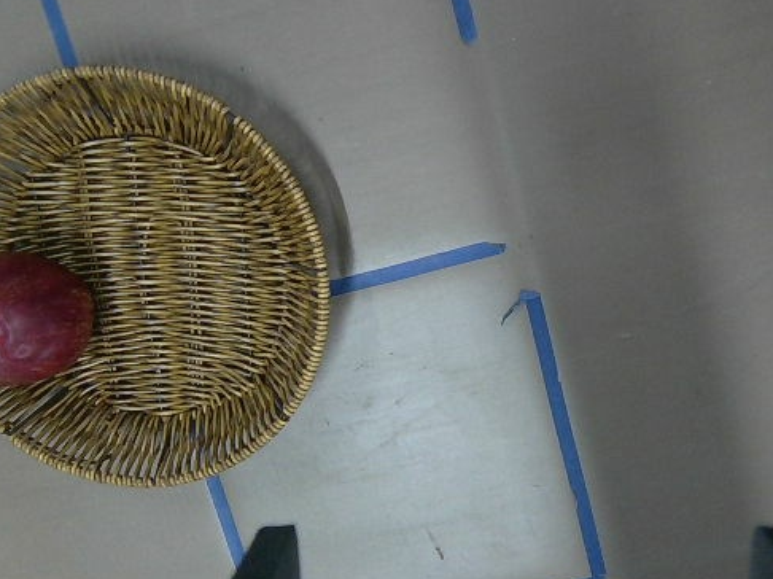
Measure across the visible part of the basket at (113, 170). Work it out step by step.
Physical size ≈ 25.1 cm
Opposite edges: (132, 70), (132, 484)
Size in the image = 484 - 70 = 414 px
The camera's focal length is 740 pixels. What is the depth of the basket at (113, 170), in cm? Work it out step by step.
Depth = focal length * physical size / size in the image = 740 * 25.1 / 414 = 44.9 cm
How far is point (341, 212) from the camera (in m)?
0.460
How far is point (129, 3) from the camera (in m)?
0.439
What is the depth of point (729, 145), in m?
0.435
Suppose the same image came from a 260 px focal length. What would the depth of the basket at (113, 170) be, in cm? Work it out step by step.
Depth = focal length * physical size / size in the image = 260 * 25.1 / 414 = 15.8 cm
